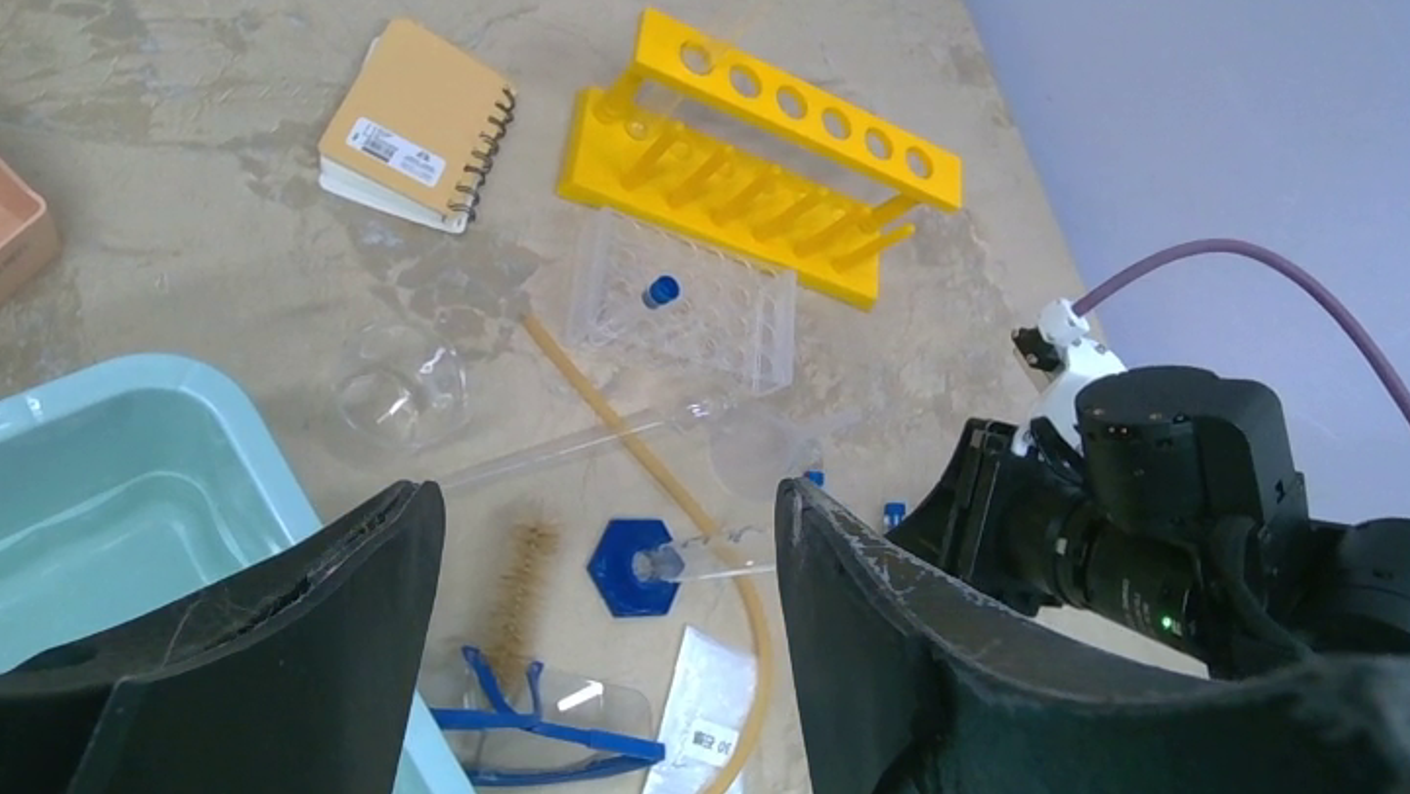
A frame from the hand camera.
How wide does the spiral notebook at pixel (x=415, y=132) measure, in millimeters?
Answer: Roughly 83 mm.
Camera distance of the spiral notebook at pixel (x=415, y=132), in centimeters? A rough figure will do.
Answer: 46 cm from the camera.
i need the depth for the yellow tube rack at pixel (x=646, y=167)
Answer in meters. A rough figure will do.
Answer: Around 0.49 m.
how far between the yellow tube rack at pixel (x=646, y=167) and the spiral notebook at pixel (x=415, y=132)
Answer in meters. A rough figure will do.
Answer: The distance is about 0.13 m.
